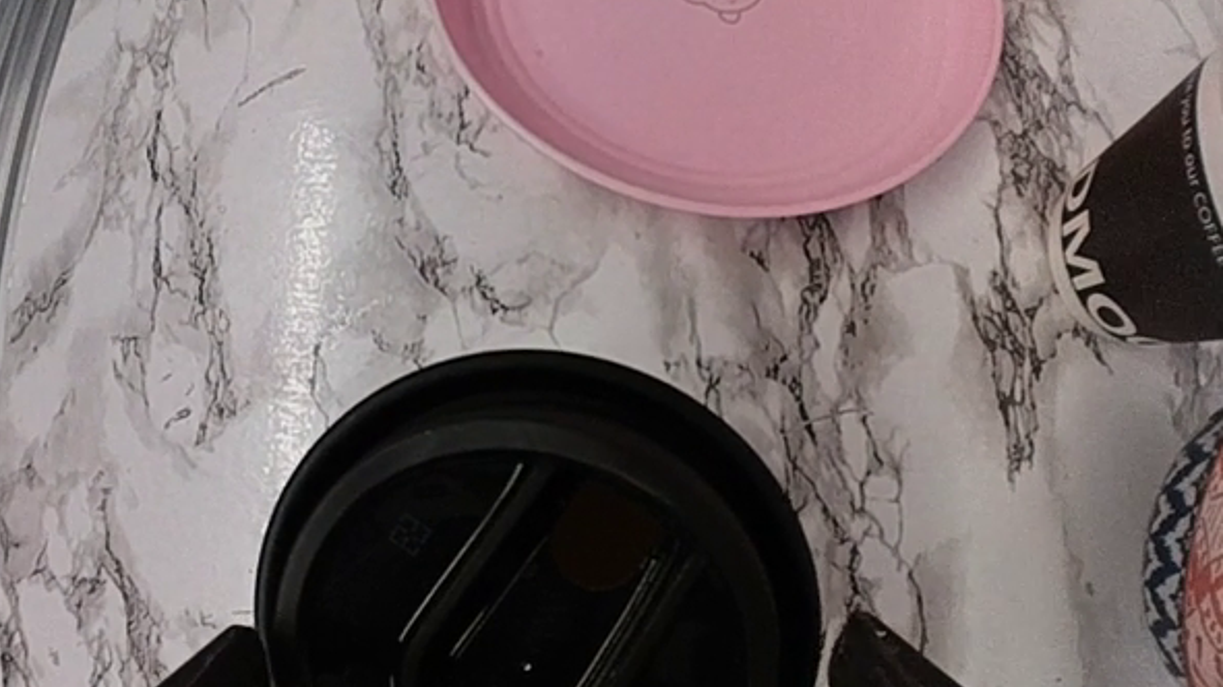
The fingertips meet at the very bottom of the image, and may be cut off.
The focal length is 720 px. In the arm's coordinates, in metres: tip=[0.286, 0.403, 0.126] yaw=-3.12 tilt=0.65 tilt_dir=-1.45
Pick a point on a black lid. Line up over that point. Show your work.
Black lid: at (541, 590)
Spot straight below the gripper: (551, 673)
Error right in the picture ~ -0.002 m
Error up in the picture ~ 0.013 m
Picture right, in the arm's axes = (cos(yaw), sin(yaw)) = (cos(-3.12), sin(-3.12)) = (-1.000, -0.022)
Picture up, in the arm's axes = (-sin(yaw), cos(yaw)) = (0.022, -1.000)
Move = error right * picture right + error up * picture up = -0.002 * (-1.000, -0.022) + 0.013 * (0.022, -1.000) = (0.002, -0.013) m
New position = tip + move = (0.286, 0.403) + (0.002, -0.013) = (0.288, 0.390) m
Distance to move = sqrt(0.002**2 + (-0.013)**2) = 0.013 m
Lined up already (within 0.02 m)? 0.013 < 0.02, so yes
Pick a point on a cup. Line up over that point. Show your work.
Cup: at (1137, 224)
Spot straight below the gripper: (551, 673)
Error right in the picture ~ 0.161 m
Error up in the picture ~ 0.085 m
Picture right, in the arm's axes = (cos(yaw), sin(yaw)) = (cos(-3.12), sin(-3.12)) = (-1.000, -0.022)
Picture up, in the arm's axes = (-sin(yaw), cos(yaw)) = (0.022, -1.000)
Move = error right * picture right + error up * picture up = 0.161 * (-1.000, -0.022) + 0.085 * (0.022, -1.000) = (-0.159, -0.089) m
New position = tip + move = (0.286, 0.403) + (-0.159, -0.089) = (0.127, 0.314) m
Distance to move = sqrt((-0.159)**2 + (-0.089)**2) = 0.182 m
Lined up already (within 0.02 m)? 0.182 >= 0.02, so no
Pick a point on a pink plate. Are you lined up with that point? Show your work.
Pink plate: at (737, 17)
Spot straight below the gripper: (551, 673)
Error right in the picture ~ 0.059 m
Error up in the picture ~ 0.174 m
Picture right, in the arm's axes = (cos(yaw), sin(yaw)) = (cos(-3.12), sin(-3.12)) = (-1.000, -0.022)
Picture up, in the arm's axes = (-sin(yaw), cos(yaw)) = (0.022, -1.000)
Move = error right * picture right + error up * picture up = 0.059 * (-1.000, -0.022) + 0.174 * (0.022, -1.000) = (-0.055, -0.175) m
New position = tip + move = (0.286, 0.403) + (-0.055, -0.175) = (0.231, 0.228) m
Distance to move = sqrt((-0.055)**2 + (-0.175)**2) = 0.183 m
Lined up (within 0.02 m)? 0.183 >= 0.02, so no
